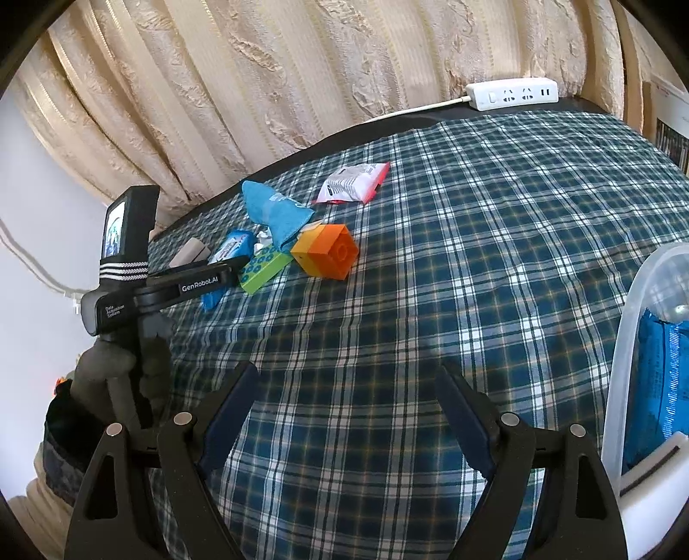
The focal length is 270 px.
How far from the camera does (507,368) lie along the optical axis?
0.119 metres

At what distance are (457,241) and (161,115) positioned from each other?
1.836 ft

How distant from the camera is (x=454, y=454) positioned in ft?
0.347

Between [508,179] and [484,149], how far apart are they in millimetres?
72

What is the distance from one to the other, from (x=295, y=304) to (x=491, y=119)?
1.209ft

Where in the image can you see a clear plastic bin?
(646, 366)

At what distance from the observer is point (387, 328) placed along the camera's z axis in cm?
16.6

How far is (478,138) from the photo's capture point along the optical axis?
0.260 meters

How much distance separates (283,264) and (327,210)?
0.081 m

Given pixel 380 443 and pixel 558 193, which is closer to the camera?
pixel 380 443

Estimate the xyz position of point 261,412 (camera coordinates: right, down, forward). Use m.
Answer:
(-0.058, 0.084, 0.164)

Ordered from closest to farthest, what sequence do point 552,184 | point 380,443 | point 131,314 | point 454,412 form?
point 454,412 < point 380,443 < point 131,314 < point 552,184

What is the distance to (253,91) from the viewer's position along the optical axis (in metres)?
0.343

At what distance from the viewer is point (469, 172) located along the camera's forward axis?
0.744 ft

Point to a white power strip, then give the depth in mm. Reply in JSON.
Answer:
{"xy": [513, 93], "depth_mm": 274}

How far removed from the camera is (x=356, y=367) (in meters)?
0.159

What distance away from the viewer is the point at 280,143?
442mm

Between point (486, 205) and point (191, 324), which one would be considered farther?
point (191, 324)

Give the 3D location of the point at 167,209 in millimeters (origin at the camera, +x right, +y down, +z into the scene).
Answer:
(-449, -207, 535)
